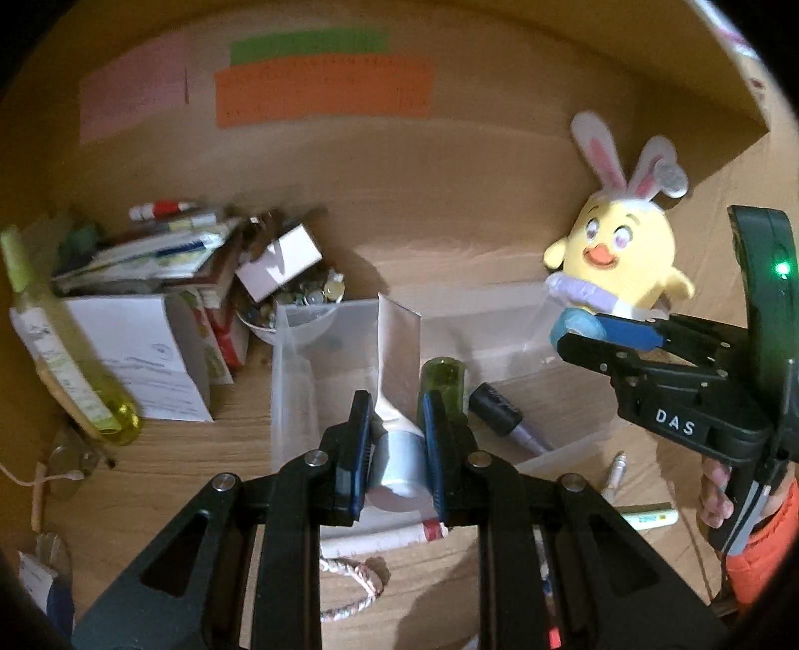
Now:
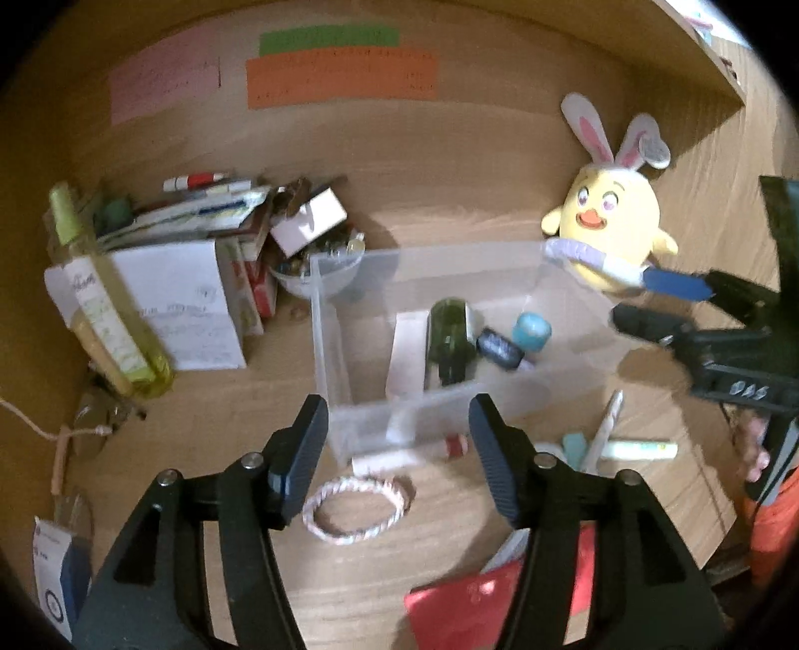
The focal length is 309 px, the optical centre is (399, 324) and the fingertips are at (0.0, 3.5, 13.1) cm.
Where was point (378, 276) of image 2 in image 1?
[358, 324]
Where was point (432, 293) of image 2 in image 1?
[420, 342]
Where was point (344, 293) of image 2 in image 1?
[320, 341]
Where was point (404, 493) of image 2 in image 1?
[376, 579]
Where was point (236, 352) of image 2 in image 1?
[201, 408]
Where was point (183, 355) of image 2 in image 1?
[149, 405]
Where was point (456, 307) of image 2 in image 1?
[449, 367]
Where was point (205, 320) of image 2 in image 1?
[165, 375]
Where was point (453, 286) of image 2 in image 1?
[445, 334]
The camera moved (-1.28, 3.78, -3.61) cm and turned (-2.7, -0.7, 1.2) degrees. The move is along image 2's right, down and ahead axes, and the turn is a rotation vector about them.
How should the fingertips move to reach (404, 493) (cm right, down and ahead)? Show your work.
Match in image 1: (376, 579)
Lens distortion: too large to triangulate
Depth ≈ 18.8 cm
Right of the camera ≈ 0.3 cm
Down from the camera ≈ 11.5 cm
Offset = (right, down, depth) - fingertips = (0.3, 11.5, 18.8) - (0.0, 3.5, 13.1) = (0.3, 8.0, 5.7) cm
Would closing now pinch that exact spot? no
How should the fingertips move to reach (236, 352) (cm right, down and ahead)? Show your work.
Match in image 1: (201, 408)
Lens distortion: too large to triangulate
Depth ≈ 25.7 cm
Right of the camera ≈ -15.1 cm
Down from the camera ≈ 2.6 cm
Offset = (right, down, depth) - fingertips = (-15.1, 2.6, 25.7) - (0.0, 3.5, 13.1) = (-15.1, -0.9, 12.6) cm
Would closing now pinch that exact spot? no
